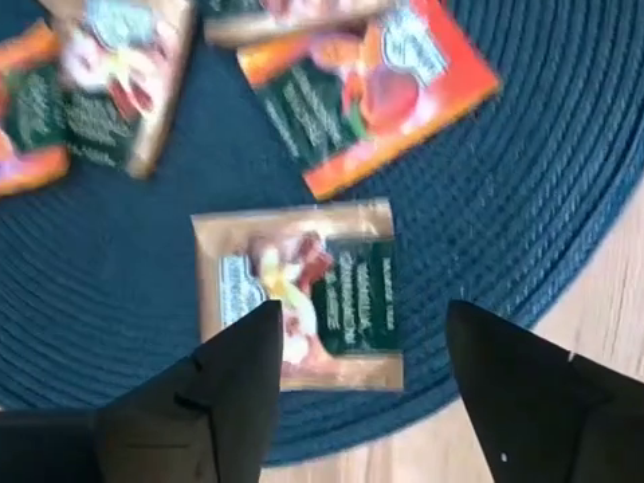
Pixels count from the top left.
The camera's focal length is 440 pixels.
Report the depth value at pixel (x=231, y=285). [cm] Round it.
about 16 centimeters
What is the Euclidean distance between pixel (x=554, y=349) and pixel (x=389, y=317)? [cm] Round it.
about 8 centimeters
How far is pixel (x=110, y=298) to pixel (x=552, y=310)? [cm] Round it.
about 17 centimeters
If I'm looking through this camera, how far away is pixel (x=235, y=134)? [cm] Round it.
about 17 centimeters
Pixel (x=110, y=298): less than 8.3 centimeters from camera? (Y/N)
N
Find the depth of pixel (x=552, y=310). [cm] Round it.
about 15 centimeters
